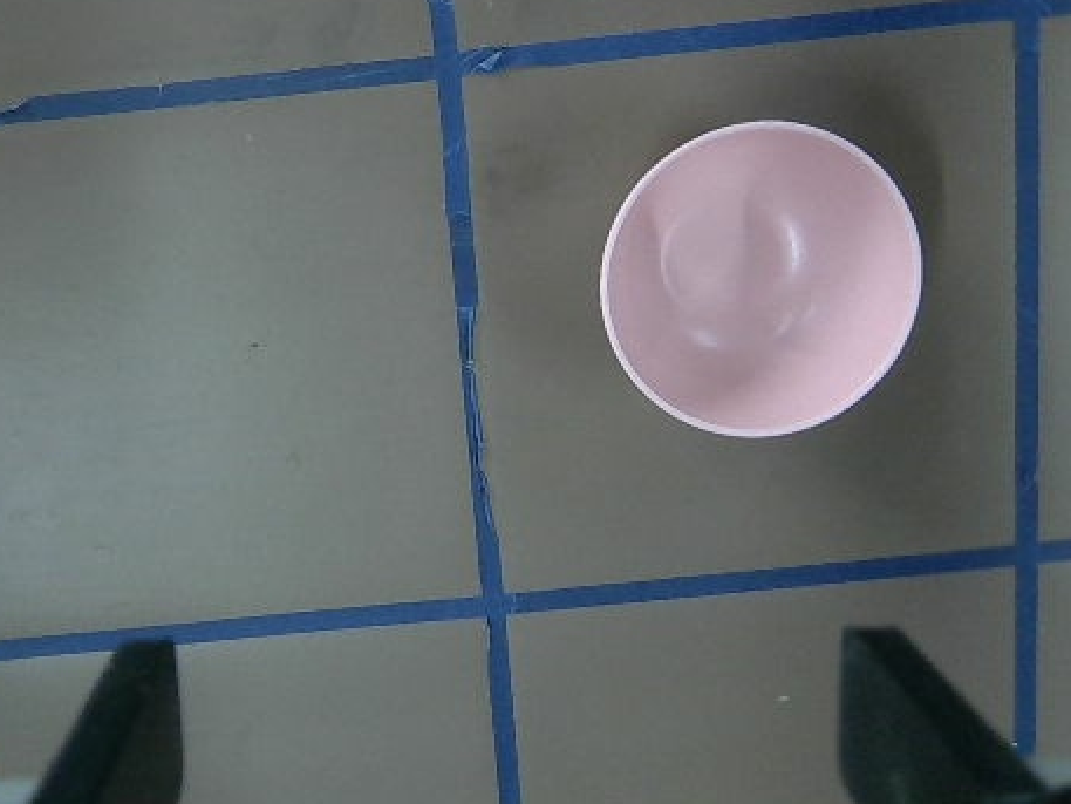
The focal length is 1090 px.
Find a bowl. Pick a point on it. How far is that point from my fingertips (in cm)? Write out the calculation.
Where the fingertips would meet: pixel (502, 660), depth ≈ 16.0 cm
Bowl: pixel (762, 251), depth ≈ 44.8 cm
Ahead = object depth - fingertip depth = 44.8 - 16.0 = 28.8 cm
Right of the fingertips ≈ 12.9 cm
Down from the fingertips ≈ -6.4 cm
Distance = sqrt(ahead^2 + right^2 + down^2) = sqrt(28.8^2 + 12.9^2 + (-6.4)^2) = 32.2 cm
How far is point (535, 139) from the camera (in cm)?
44.6
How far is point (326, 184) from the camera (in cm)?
44.9
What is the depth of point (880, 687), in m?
0.13
